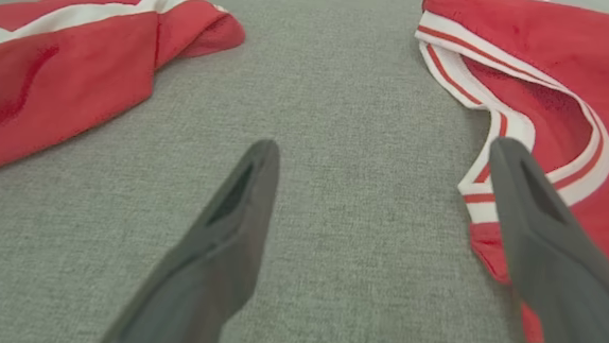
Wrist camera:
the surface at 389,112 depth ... 28 cm.
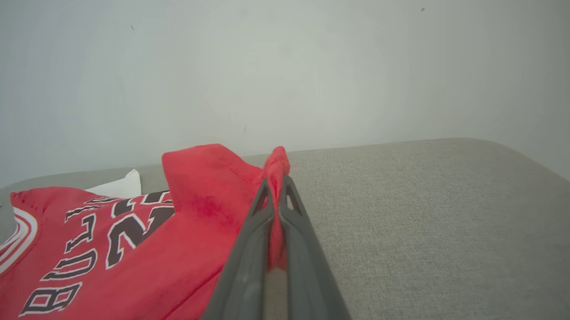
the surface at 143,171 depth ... 40 cm.
